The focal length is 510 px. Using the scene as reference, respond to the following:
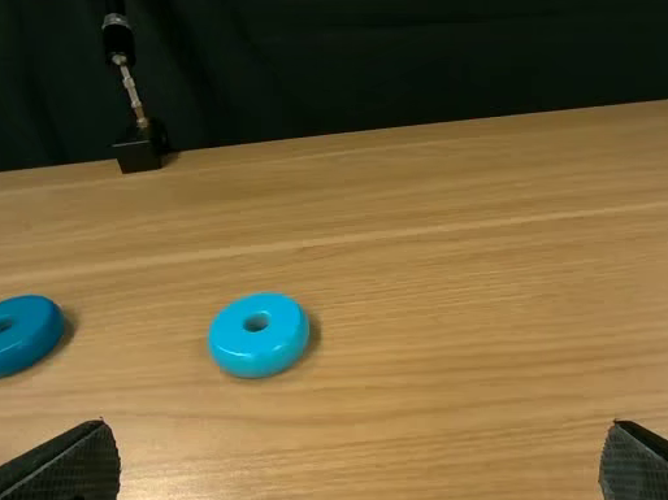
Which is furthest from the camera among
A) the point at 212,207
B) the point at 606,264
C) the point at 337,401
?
the point at 212,207

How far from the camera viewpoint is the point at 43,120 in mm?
694

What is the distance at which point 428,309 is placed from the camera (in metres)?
0.334

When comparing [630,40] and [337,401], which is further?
[630,40]

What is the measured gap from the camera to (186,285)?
1.286 feet

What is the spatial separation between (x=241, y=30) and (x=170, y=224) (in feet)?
1.018

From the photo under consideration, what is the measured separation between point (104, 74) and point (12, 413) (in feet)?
1.598

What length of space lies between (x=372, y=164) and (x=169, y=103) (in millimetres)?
335

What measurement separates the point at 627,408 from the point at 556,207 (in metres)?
0.207

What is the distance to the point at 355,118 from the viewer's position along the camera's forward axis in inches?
27.64

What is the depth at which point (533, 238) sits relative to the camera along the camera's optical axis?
38.6 cm

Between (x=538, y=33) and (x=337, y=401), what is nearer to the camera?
(x=337, y=401)

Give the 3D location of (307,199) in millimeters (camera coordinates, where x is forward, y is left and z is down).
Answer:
(482, 25, -48)

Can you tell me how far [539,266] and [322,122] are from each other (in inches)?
16.98

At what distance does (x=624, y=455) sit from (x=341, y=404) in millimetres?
208

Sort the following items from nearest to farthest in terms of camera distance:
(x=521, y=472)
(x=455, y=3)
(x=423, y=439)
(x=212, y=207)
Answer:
(x=521, y=472)
(x=423, y=439)
(x=212, y=207)
(x=455, y=3)

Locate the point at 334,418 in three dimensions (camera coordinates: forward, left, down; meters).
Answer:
(0.272, -0.001, 0.092)

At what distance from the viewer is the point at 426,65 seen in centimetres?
66.0

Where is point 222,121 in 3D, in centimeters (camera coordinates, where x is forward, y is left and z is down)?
(71.4, 15.4, -17.9)

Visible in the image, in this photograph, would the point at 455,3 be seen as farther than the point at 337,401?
Yes

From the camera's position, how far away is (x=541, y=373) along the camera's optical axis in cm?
27.8

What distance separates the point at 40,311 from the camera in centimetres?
35.5

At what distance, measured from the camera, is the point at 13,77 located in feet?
2.182
